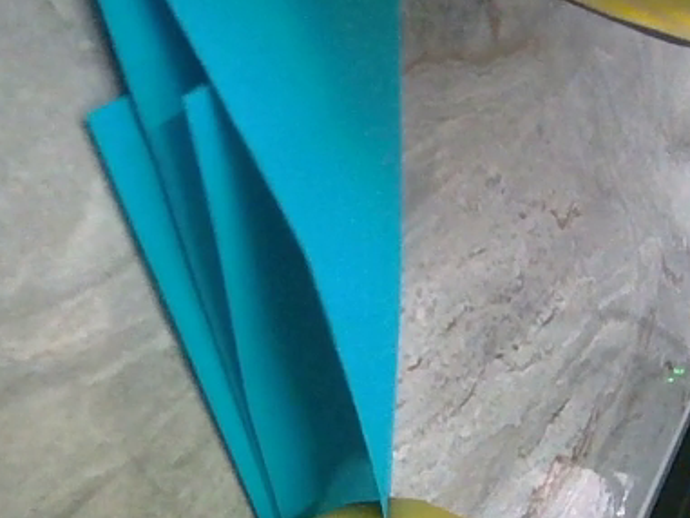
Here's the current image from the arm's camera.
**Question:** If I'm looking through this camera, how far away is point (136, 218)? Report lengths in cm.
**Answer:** 6.5 centimeters

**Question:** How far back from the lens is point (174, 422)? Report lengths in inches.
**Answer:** 2.9 inches

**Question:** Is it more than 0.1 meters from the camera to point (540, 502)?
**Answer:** Yep

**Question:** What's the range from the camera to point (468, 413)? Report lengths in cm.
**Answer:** 12.7 centimeters

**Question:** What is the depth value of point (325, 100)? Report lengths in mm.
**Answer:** 81 millimeters

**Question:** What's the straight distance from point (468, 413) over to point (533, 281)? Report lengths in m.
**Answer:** 0.031 meters

